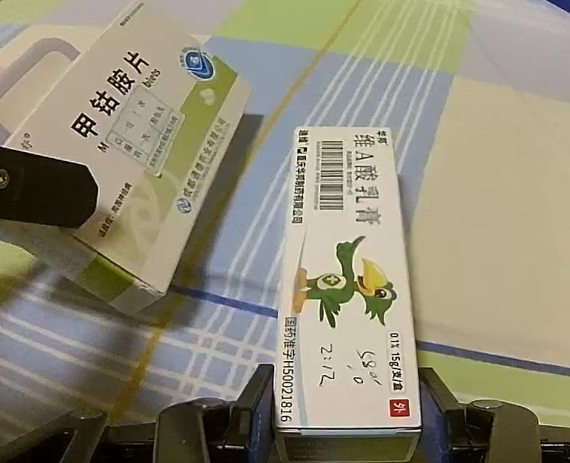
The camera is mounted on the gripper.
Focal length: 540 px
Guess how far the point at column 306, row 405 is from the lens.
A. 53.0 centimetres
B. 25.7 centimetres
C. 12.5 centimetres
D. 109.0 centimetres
C
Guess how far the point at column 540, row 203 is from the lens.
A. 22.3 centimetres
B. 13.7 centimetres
A
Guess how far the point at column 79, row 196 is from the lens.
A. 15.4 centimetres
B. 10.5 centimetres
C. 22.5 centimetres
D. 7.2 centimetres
A
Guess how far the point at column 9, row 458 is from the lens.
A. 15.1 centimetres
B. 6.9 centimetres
B
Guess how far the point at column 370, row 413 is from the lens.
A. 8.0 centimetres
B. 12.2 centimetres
B
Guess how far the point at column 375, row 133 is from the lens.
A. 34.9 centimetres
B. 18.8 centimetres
B
